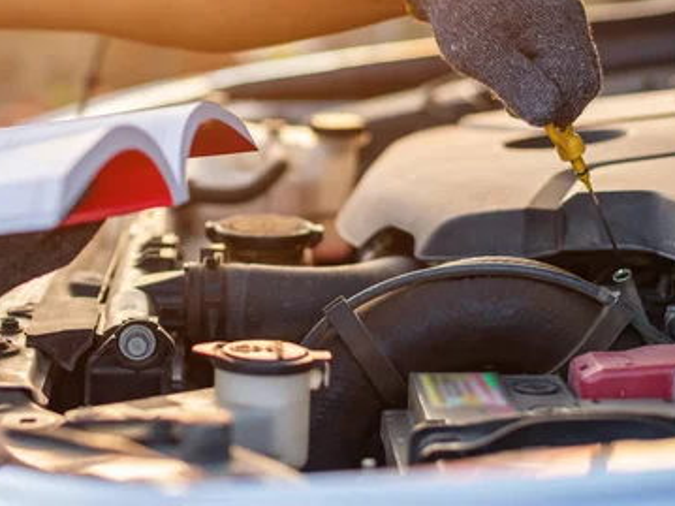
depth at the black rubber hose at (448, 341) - 1.27m
